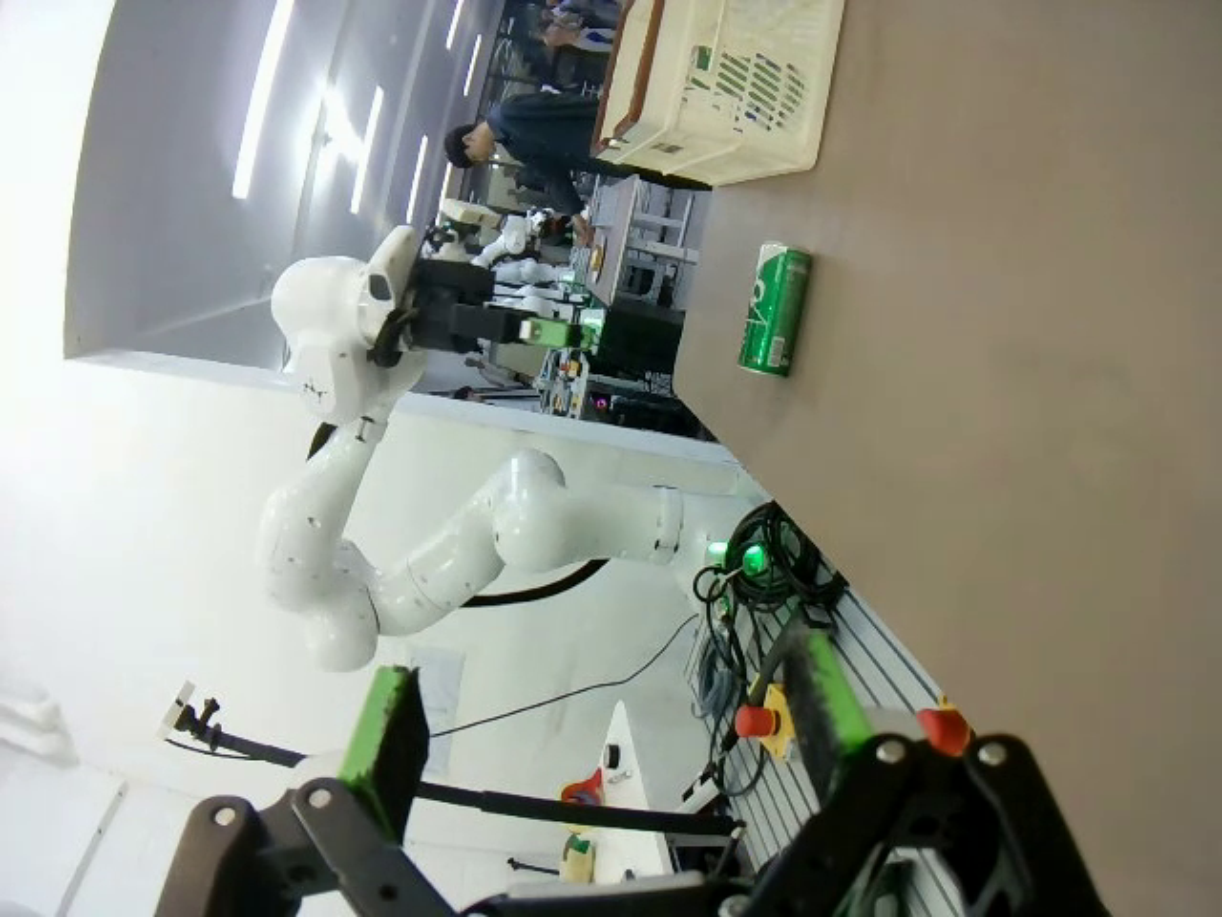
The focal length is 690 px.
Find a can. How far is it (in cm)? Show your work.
Pixel: (776, 308)
Endpoints: (763, 374), (788, 246)
Span in pixels = √((788 - 763)² + (374 - 246)²) = 130 px
True span ≈ 13.2 cm
Depth = focal length × true span / span in pixels = 690 × 13.2 / 130 = 70.1 cm
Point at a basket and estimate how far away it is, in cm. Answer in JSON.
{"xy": [736, 77], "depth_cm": 62.1}
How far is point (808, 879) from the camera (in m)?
0.077
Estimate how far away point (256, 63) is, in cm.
237.1
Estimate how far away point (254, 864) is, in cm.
8.6
